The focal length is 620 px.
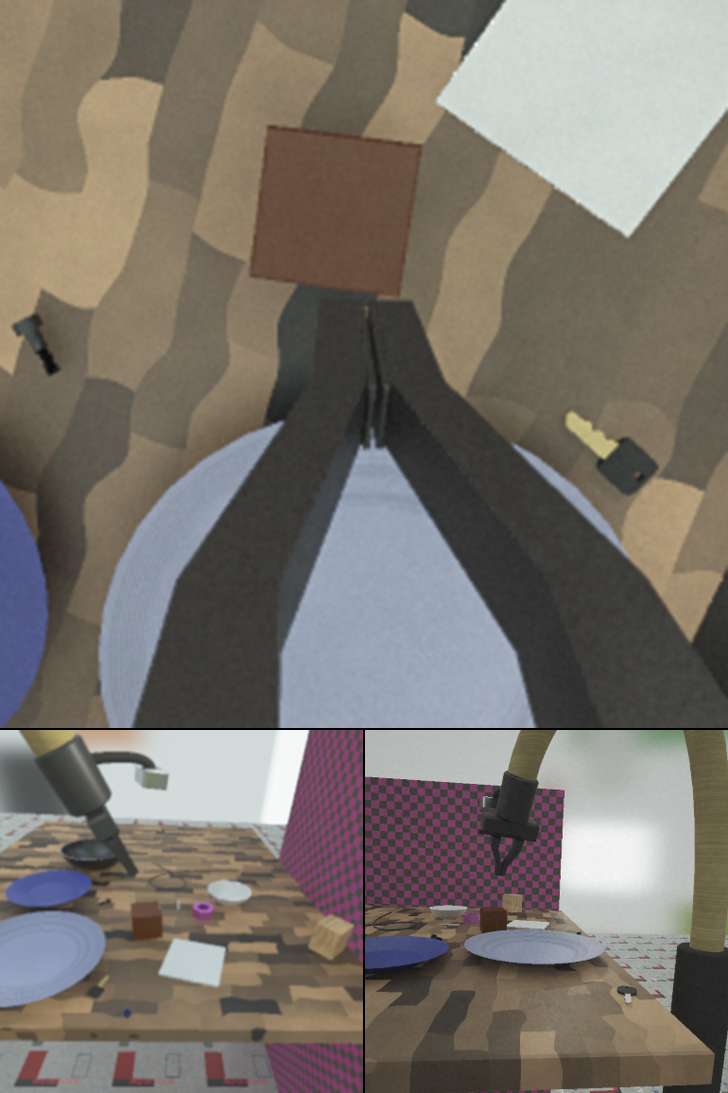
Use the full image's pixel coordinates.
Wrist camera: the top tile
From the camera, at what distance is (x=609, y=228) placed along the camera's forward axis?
25.0 cm

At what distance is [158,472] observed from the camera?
27.1cm

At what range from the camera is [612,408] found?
272 mm

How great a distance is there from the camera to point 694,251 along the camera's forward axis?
0.835 ft

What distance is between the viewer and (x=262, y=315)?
253mm
